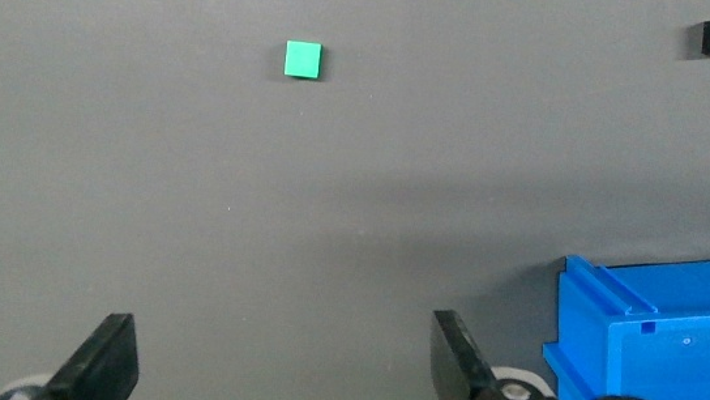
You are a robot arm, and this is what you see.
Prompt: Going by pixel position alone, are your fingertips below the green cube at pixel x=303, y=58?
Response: Yes.

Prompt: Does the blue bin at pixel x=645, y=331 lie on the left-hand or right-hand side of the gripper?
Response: Right.

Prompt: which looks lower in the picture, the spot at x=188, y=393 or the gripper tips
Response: The spot at x=188, y=393.

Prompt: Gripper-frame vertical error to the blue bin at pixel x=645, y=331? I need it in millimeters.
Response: Down 126 millimeters.

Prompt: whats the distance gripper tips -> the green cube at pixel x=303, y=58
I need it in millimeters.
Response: 403 millimeters.

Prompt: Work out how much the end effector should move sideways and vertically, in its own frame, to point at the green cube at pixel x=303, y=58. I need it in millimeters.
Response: Left 5 millimeters and up 131 millimeters.

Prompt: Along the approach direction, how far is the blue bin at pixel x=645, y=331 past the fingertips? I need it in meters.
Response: 0.287 meters.

